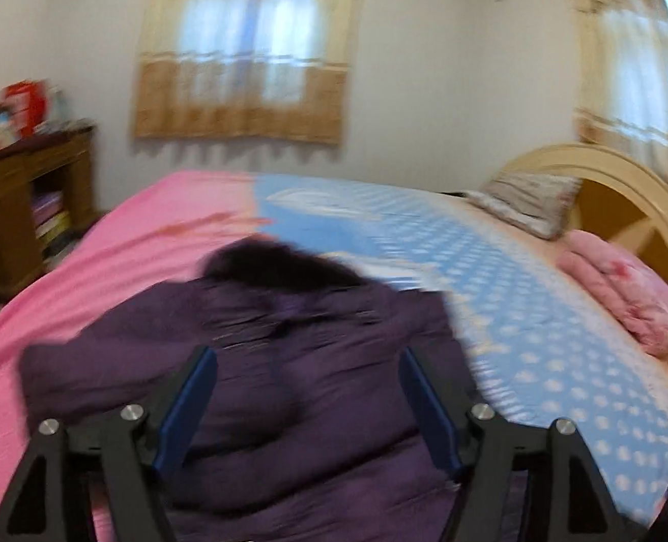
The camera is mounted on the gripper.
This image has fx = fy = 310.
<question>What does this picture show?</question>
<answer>A two-jawed gripper faces a dark purple garment lying on a bed in a bedroom.</answer>
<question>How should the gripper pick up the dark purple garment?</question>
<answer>Pinch a fold of the fabric and lift gently.</answer>
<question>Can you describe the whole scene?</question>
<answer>A bed with pink and blue patterned bedding fills much of a pale-walled room, and a dark purple garment lies on it in front of two black and blue gripper jaws. A pillow and a folded pink floral blanket or quilt are near the curved headboard on the right. A wooden desk with items on it stands on the left, and sheer-and-tan curtains cover the windows.</answer>
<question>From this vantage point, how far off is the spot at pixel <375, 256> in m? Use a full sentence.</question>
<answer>Relative to the camera, the spot at pixel <375, 256> sits at a depth of 0.676m.</answer>
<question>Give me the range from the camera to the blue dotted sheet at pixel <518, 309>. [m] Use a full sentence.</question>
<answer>The blue dotted sheet at pixel <518, 309> lies at roughly 0.566m from the camera.</answer>
